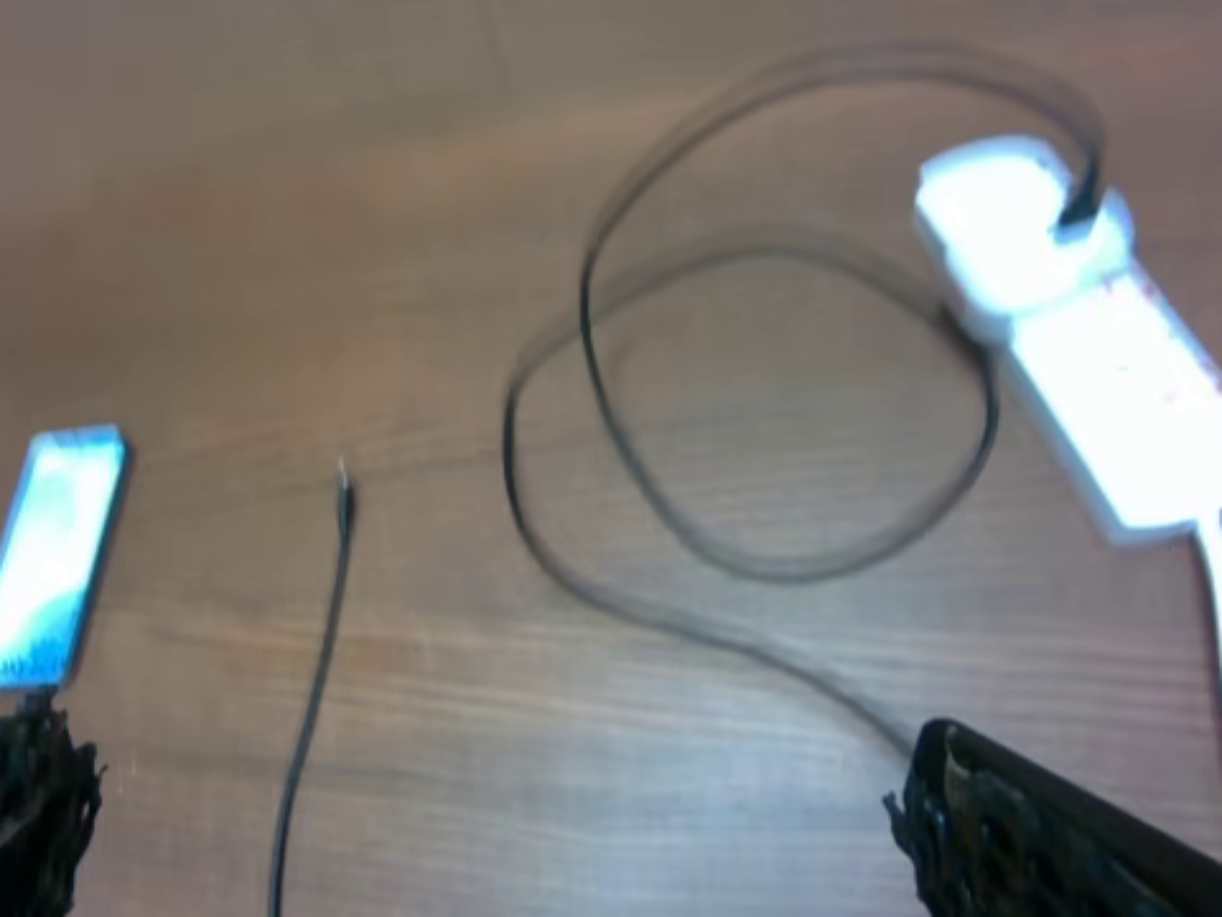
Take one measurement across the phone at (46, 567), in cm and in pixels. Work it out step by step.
Actual size ≈ 17.1 cm
Endpoints: (11, 686), (87, 429)
Size in the image = sqrt((87 - 11)^2 + (686 - 429)^2) = 268 px
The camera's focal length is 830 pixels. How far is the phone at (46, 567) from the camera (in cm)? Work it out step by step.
Distance = focal length * actual size / size in the image = 830 * 17.1 / 268 = 53.0 cm
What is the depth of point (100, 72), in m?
0.61
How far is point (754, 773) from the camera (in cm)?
35.0
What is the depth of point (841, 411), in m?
0.41
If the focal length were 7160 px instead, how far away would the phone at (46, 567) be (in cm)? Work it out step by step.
Distance = focal length * actual size / size in the image = 7160 * 17.1 / 268 = 456.9 cm
